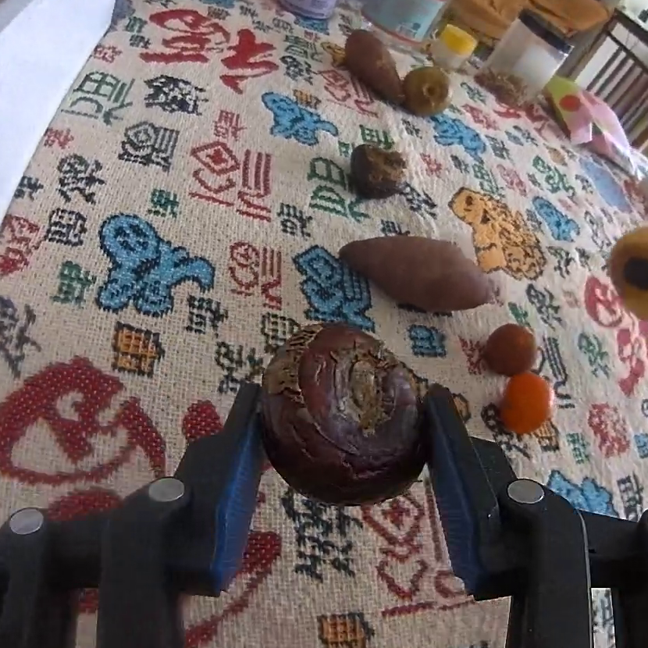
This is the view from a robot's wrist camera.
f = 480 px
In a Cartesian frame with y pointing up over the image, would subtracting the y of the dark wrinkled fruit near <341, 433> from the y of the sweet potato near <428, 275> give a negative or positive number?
positive
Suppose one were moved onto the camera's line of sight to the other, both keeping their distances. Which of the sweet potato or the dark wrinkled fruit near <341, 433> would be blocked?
the sweet potato
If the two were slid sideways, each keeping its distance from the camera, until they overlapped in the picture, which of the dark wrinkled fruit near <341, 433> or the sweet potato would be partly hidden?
the sweet potato
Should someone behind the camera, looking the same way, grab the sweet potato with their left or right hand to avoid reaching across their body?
right
